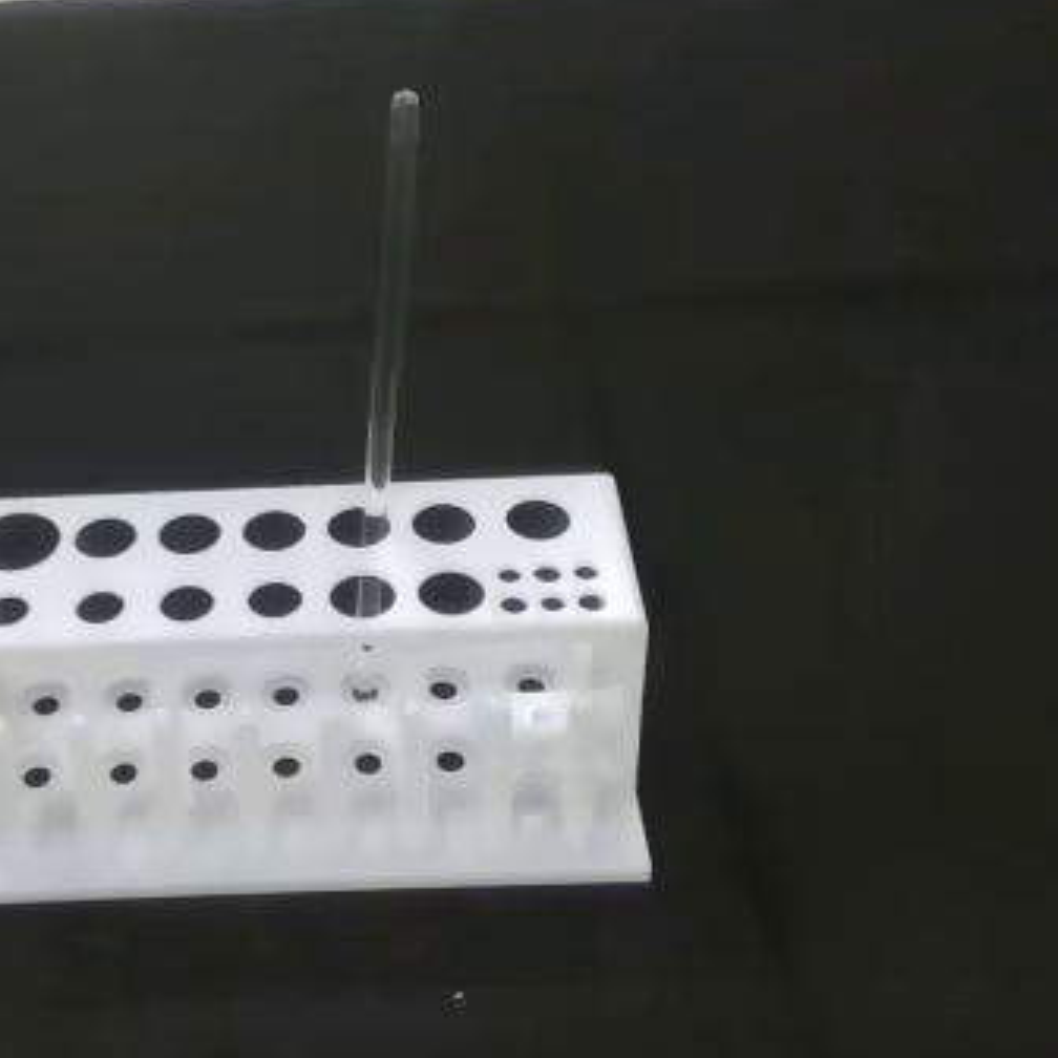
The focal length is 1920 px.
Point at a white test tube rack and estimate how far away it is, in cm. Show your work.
Position in the image: (297, 684)
Endpoints: (282, 489), (296, 892)
Size in pixels = sqrt((296 - 282)^2 + (892 - 489)^2) = 403 px
Real size: about 13.2 cm
Distance = focal length * real size / size in pixels = 1920 * 13.2 / 403 = 62.9 cm
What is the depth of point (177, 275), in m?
0.915
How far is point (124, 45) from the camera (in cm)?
109.8
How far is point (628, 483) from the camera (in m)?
0.783
